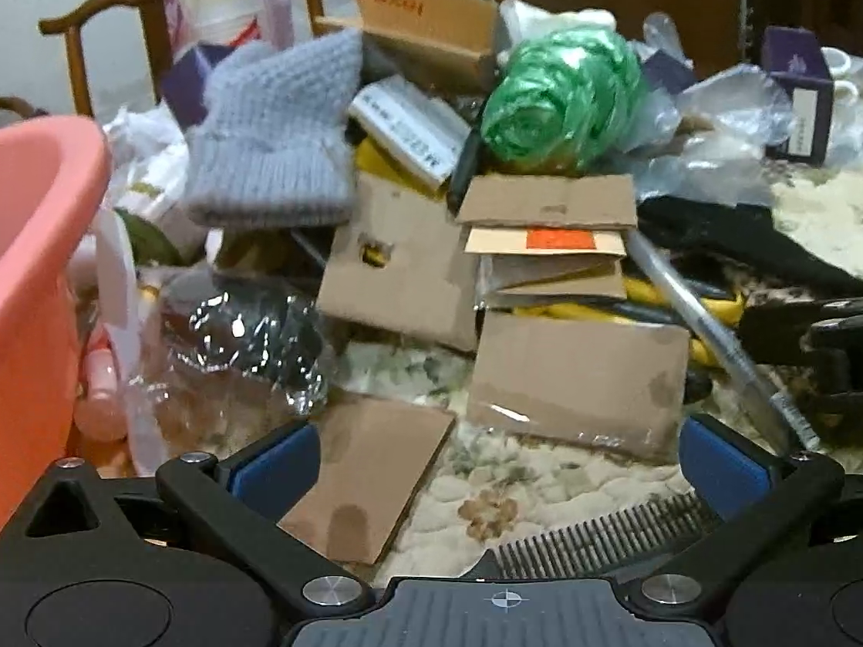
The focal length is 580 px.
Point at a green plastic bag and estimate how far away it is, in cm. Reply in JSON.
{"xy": [571, 90], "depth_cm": 23.9}
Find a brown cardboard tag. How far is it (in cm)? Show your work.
Position in the image: (498, 202)
Endpoints: (463, 201), (635, 202)
Size in pixels = sqrt((635 - 463)^2 + (202 - 201)^2) = 172 px
Actual size: about 6.6 cm
Depth = focal length * actual size / size in pixels = 580 * 6.6 / 172 = 22.3 cm
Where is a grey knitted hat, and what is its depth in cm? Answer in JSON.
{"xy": [271, 153], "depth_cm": 20.4}
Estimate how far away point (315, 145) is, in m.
0.213
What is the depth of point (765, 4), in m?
0.460
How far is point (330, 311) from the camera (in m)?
0.188
